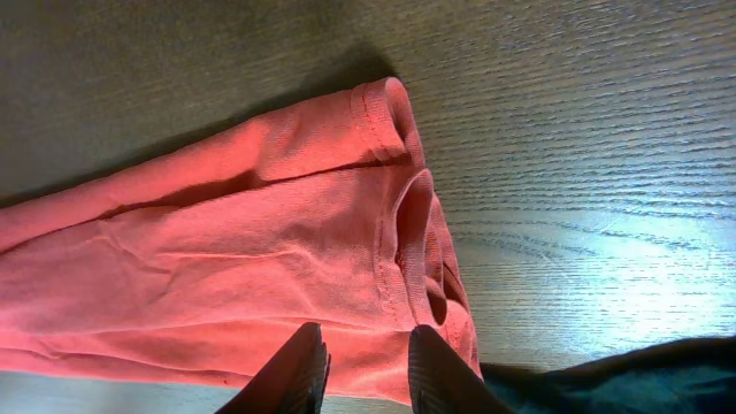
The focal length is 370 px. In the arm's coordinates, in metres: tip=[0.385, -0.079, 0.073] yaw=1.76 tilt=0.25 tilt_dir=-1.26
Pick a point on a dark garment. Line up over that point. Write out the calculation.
Dark garment: pixel (622, 385)
Where the gripper would land: (394, 256)
Error right in the picture ≈ 0.105 m
Error up in the picture ≈ -0.078 m
Picture right, in the arm's axes = (cos(yaw), sin(yaw)) = (cos(1.76), sin(1.76)) = (-0.188, 0.982)
Picture up, in the arm's axes = (-sin(yaw), cos(yaw)) = (-0.982, -0.188)
Move = error right * picture right + error up * picture up = 0.105 * (-0.188, 0.982) + (-0.078) * (-0.982, -0.188) = (0.057, 0.118) m
Target = tip + move = (0.385, -0.079) + (0.057, 0.118) = (0.442, 0.039) m
Distance to move = sqrt(0.057^2 + 0.118^2) = 0.131 m
Lined up to begin with (within 0.02 m)? 0.131 >= 0.02, so no
